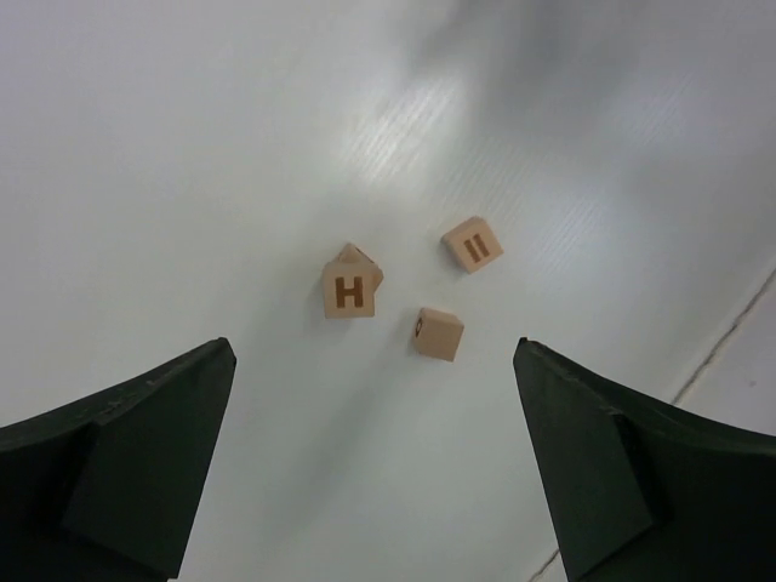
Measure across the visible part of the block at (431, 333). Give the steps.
True size ≈ 3.4 cm
Opposite edges: (415, 329), (460, 340)
Size in the image = √((460 - 415)² + (340 - 329)²) = 46 px
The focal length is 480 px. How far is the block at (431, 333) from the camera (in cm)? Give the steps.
Distance = focal length × true size / size in the image = 480 × 3.4 / 46 = 35.5 cm
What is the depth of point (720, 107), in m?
0.36
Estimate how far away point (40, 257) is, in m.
0.35
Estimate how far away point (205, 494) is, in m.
0.39
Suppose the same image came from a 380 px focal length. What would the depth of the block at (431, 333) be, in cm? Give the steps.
Distance = focal length × true size / size in the image = 380 × 3.4 / 46 = 28.1 cm
